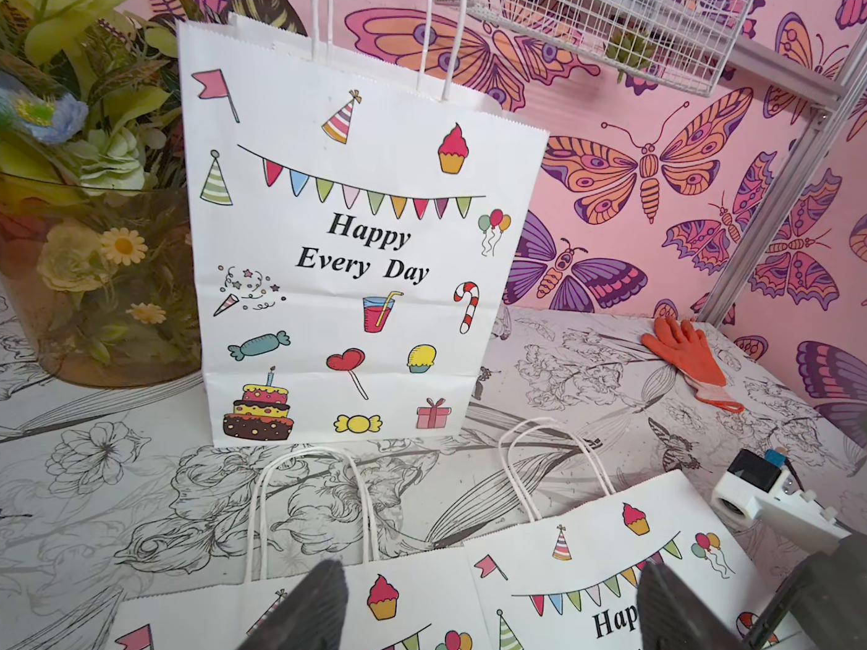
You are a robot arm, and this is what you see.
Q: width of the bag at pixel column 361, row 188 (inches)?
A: Somewhere near 8.0 inches.
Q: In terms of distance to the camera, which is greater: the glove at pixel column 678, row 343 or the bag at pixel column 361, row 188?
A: That would be the glove.
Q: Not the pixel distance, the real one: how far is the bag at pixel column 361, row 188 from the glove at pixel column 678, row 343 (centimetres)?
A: Somewhere around 60.9 centimetres.
